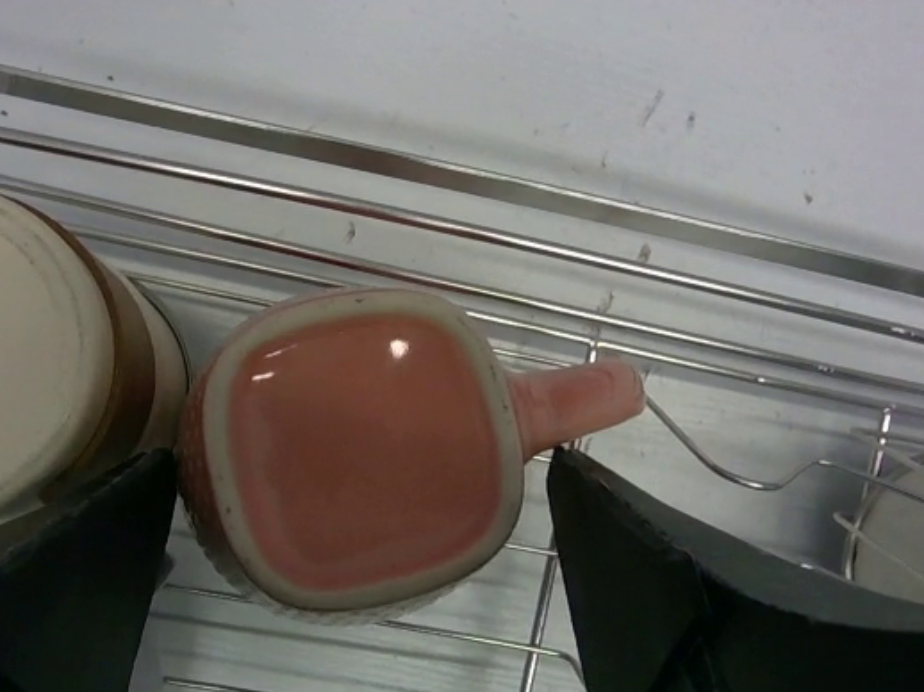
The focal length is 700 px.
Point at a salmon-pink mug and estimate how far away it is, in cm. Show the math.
Position in the image: (357, 439)
Edge pixels: (268, 309), (501, 545)
Size in pixels = sqrt((501 - 268)^2 + (545 - 309)^2) = 332 px
Actual size ≈ 5.8 cm
Distance = focal length * actual size / size in pixels = 700 * 5.8 / 332 = 12.2 cm
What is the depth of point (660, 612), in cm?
9.3
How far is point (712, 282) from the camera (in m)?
0.26
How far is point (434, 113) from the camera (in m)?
0.25
